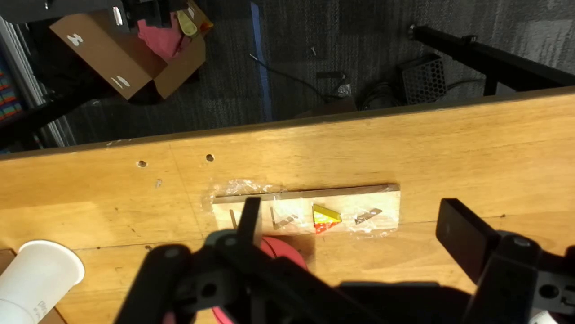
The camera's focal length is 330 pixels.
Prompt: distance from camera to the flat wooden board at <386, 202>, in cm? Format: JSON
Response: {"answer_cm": 37.3}

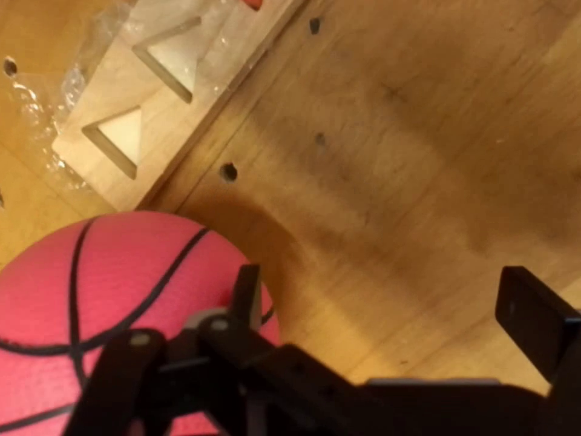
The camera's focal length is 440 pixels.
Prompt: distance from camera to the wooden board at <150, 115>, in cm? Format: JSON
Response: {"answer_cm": 20.2}

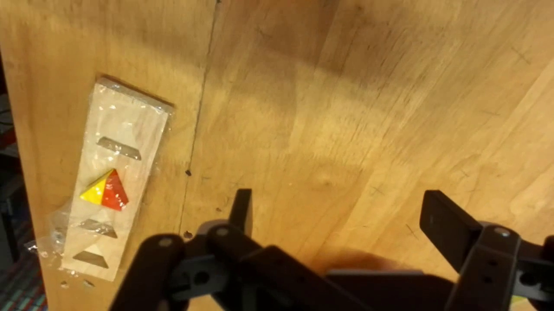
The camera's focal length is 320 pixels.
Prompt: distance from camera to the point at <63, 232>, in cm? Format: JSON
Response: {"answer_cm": 32.0}

